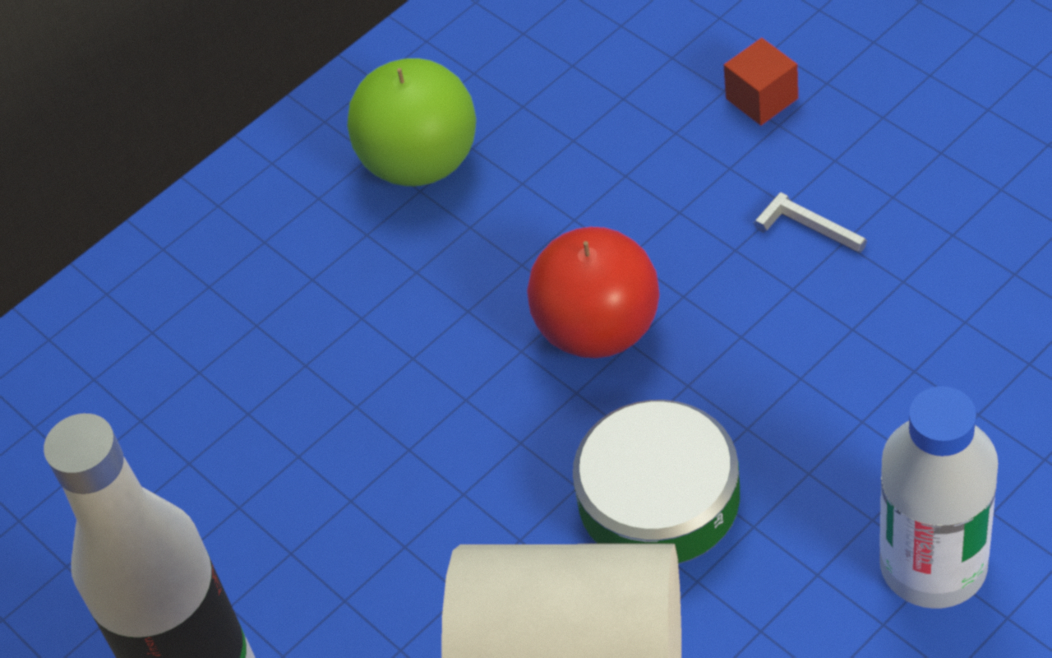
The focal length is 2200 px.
excess range of the hex key at (808, 220) relative to the bottle at (138, 554)	0.269 metres
the block at (761, 81) camera distance	1.279 metres
camera proximity pixel (735, 91) vs pixel (588, 586)	Pixel (588, 586)
the can at (657, 478) distance to camera	1.121 metres
pixel (239, 646) z distance from camera	1.071 metres
range to pixel (247, 378)	1.233 metres
viewer distance to pixel (888, 538)	1.073 metres
sensor-to-pixel (934, 530) distance	1.039 metres
